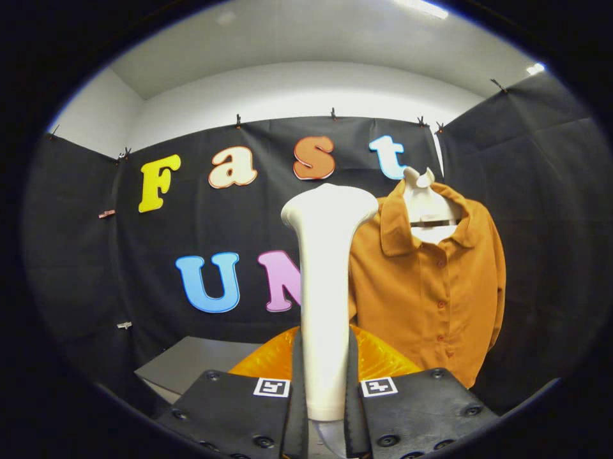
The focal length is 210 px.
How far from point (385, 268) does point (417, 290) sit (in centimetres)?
8.8

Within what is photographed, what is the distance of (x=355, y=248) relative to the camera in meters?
0.382

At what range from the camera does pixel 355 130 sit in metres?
1.046

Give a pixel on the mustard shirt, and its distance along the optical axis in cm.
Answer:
(431, 293), 34.4 cm

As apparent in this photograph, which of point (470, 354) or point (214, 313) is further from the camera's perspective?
point (214, 313)

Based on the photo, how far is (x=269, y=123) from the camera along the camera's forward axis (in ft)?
3.250

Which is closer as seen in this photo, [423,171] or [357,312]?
[357,312]

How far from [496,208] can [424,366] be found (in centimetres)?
86.9

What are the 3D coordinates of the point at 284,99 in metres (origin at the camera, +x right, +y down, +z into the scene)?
(-0.160, -0.930, 1.051)

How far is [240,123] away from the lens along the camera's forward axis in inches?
38.25

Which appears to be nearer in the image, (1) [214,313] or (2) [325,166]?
(1) [214,313]

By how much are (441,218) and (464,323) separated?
284mm

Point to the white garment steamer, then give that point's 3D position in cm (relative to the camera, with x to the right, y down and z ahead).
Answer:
(325, 300), at (1.0, 4.8, 11.5)

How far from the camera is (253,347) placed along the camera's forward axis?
51.4 cm

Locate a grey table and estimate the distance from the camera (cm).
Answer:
[195,366], 37.2 cm

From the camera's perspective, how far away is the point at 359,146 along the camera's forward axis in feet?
3.387

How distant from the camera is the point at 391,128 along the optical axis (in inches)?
42.39

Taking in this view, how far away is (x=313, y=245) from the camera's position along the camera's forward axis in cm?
13.4

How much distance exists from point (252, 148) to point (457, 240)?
0.981 meters

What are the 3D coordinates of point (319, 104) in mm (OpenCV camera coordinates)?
(57, -882, 1066)

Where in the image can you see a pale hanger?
[424,198]
